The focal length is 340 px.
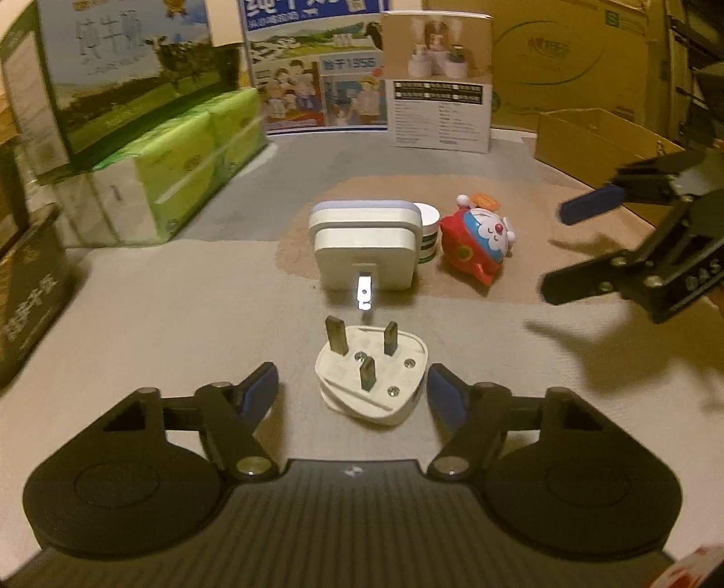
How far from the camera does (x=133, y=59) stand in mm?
240

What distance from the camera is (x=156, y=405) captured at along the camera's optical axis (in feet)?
0.253

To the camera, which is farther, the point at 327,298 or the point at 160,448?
the point at 327,298

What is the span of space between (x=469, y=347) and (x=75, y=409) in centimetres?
25.3

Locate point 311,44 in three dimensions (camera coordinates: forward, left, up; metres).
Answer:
(0.393, 0.060, 0.350)

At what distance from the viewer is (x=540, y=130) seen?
0.342 meters

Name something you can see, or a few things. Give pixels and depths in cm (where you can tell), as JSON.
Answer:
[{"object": "white square adapter", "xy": [364, 246], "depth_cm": 17.0}, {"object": "small white cylinder", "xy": [427, 231]}, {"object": "pale table covering", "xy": [158, 326], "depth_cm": 20.8}, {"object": "white three-pin plug", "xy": [371, 379], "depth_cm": 14.1}]

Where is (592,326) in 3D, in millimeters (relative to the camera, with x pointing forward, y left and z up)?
(175, -153, -25)

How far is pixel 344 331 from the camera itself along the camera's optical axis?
15.2 cm

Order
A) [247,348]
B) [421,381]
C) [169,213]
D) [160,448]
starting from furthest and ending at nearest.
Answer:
[169,213] → [247,348] → [421,381] → [160,448]

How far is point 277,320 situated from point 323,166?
0.235 meters

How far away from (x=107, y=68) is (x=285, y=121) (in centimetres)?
31.1

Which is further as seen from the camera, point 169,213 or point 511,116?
point 511,116

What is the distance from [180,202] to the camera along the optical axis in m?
0.292

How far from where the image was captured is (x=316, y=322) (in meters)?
0.200

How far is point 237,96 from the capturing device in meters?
0.372

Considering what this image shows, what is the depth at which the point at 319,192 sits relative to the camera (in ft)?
1.079

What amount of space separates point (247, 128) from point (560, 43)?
1.596ft
